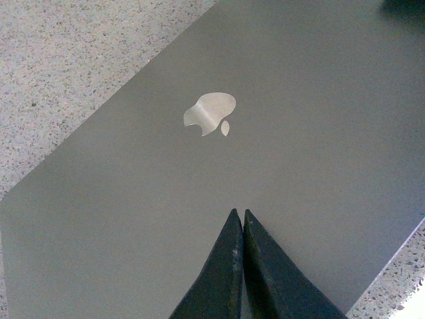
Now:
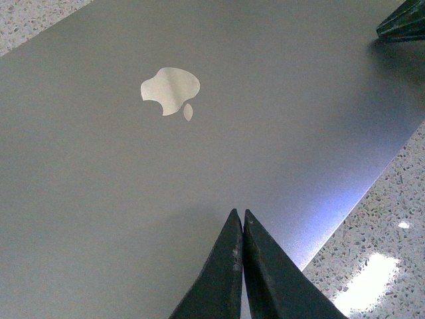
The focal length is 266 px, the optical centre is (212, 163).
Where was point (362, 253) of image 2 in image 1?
[416, 273]
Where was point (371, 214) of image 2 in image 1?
[423, 234]
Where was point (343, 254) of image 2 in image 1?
[395, 273]
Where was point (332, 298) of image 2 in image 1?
[386, 315]
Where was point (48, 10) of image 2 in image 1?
[116, 70]
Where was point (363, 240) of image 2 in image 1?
[416, 260]
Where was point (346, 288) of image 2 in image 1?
[401, 307]
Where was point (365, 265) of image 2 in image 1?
[419, 285]
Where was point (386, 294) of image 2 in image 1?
out of view
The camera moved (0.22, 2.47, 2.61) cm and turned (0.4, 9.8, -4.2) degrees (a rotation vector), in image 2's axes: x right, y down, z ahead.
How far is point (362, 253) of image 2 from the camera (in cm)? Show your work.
In image 1: (416, 273)
Lens distortion: small
Without the rotation = (416, 273) rotated by (-0.4, -9.8, 4.2) degrees = (345, 275)
Disparity in y = 275 − 253 = 22 px
Pixels from centre = 275 − 163 = 112 px
Depth = (focal length × move down − pixels from centre × move ahead) ÷ disparity = (266 × 2.47 − 112 × 2.61) ÷ 22 = (657.02 − 292.32) ÷ 22 = 364.7 ÷ 22 = 16.6 cm
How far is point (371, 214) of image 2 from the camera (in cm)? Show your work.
In image 1: (423, 234)
Lens distortion: small
Without the rotation = (423, 234) rotated by (-0.4, -9.8, 4.2) degrees = (353, 240)
Disparity in y = 240 − 214 = 26 px
Pixels from centre = 240 − 163 = 77 px
Depth = (focal length × move down − pixels from centre × move ahead) ÷ disparity = (266 × 2.47 − 77 × 2.61) ÷ 26 = (657.02 − 200.97) ÷ 26 = 456.05 ÷ 26 = 17.5 cm
